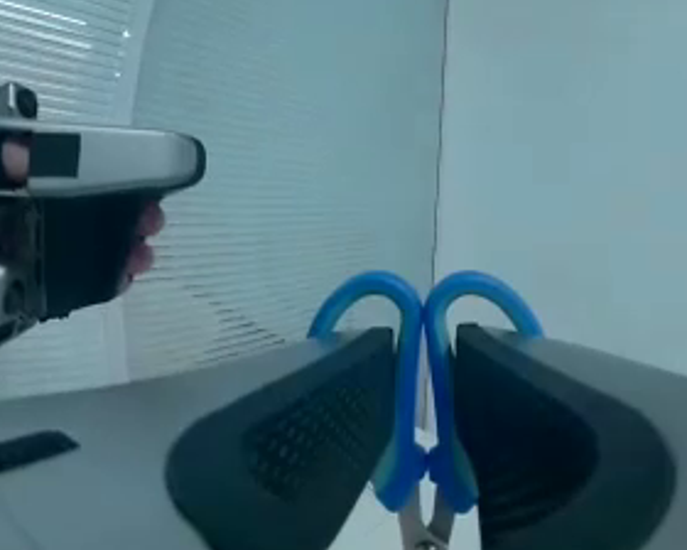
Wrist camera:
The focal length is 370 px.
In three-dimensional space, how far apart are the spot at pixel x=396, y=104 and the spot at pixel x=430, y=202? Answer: 0.415 m or so.
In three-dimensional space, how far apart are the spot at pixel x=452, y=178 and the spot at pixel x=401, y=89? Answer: 0.426 m or so.
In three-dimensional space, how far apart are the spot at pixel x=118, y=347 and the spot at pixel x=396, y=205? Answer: 0.880 m or so.
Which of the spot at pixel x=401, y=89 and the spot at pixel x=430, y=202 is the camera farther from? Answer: The spot at pixel x=430, y=202, by depth.
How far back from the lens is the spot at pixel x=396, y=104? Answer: 1.110 m from the camera.
